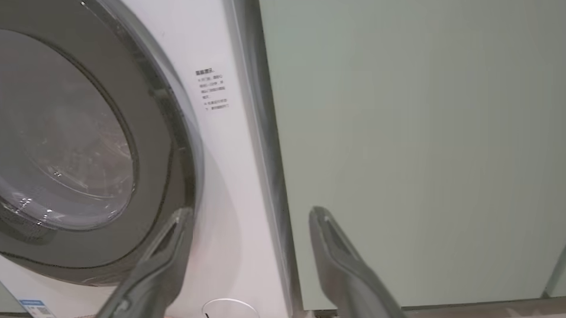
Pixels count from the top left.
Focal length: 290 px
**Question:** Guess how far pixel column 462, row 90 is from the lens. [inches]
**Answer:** approximately 14.5 inches

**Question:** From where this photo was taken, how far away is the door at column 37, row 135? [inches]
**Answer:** approximately 16.4 inches

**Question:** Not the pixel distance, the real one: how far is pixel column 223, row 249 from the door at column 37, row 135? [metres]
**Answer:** approximately 0.345 metres

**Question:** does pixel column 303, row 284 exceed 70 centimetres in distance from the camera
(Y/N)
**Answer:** N

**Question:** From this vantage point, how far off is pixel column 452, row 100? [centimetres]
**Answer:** approximately 37.3 centimetres

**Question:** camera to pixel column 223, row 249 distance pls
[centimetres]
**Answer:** approximately 45.7 centimetres

